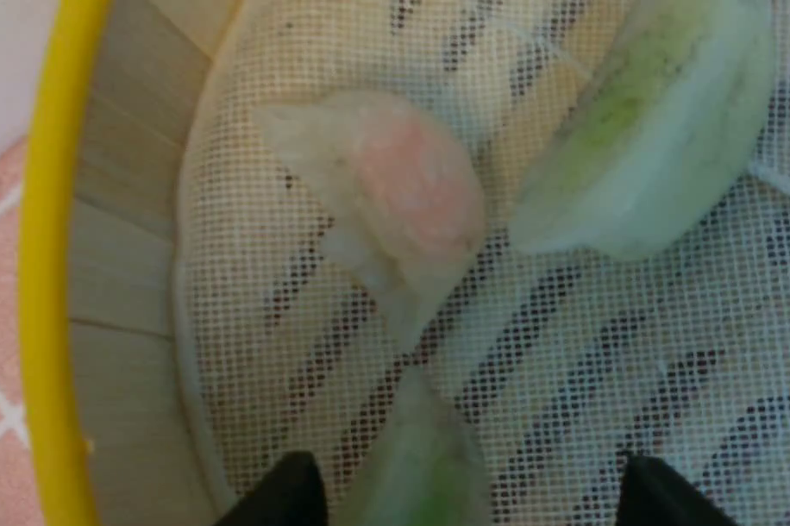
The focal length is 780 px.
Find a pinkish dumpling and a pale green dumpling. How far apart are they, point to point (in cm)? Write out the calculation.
Pinkish dumpling: at (376, 156), depth: about 13.6 cm
Pale green dumpling: at (410, 520), depth: about 13.2 cm
Offset across the image: about 6.3 cm
Depth offset = 13.6 - 13.2 = 0.4 cm
Distance = sqrt(offset across the image^2 + depth offset^2) = sqrt(6.3^2 + 0.4^2) = 6.3 cm
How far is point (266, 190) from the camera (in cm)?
14.0
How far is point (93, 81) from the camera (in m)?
0.117
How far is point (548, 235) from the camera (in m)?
0.131
